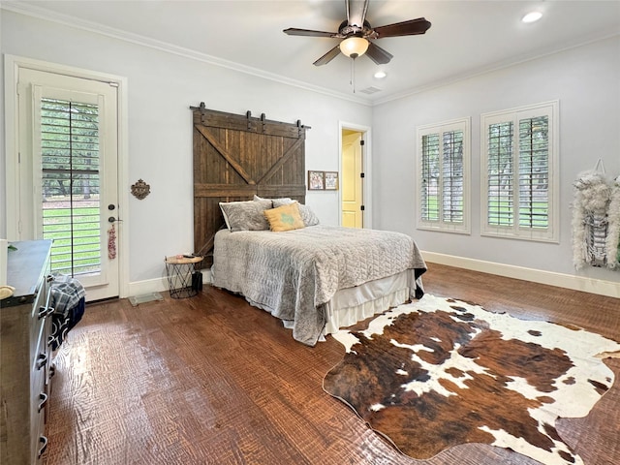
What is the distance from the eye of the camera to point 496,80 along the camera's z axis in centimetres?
469

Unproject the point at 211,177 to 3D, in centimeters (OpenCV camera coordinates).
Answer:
(-133, -74, 435)

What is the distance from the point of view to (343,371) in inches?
86.4

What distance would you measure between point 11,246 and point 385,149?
226 inches

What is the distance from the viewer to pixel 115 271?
3.67m

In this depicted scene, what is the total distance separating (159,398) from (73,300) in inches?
35.0

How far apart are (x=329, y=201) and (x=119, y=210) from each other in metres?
3.35

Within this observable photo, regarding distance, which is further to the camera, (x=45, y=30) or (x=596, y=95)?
(x=596, y=95)

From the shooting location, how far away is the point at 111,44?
141 inches

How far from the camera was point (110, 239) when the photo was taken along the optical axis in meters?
3.60

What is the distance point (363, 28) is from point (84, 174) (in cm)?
322

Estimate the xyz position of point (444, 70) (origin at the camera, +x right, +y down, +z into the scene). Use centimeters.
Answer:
(201, -244, 481)

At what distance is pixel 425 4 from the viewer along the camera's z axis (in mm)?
3115

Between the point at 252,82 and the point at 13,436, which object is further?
the point at 252,82

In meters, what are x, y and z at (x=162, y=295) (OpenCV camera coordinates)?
(-1.76, 0.76, 3.83)

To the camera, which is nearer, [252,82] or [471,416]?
[471,416]

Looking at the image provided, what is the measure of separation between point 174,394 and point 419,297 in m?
2.74

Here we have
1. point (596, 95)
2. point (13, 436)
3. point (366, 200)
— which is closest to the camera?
point (13, 436)

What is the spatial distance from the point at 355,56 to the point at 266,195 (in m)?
2.32

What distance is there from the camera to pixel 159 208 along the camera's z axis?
396 centimetres

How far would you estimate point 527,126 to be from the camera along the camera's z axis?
438 cm

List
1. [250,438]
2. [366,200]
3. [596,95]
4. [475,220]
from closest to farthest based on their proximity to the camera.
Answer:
[250,438], [596,95], [475,220], [366,200]

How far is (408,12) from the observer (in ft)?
10.6
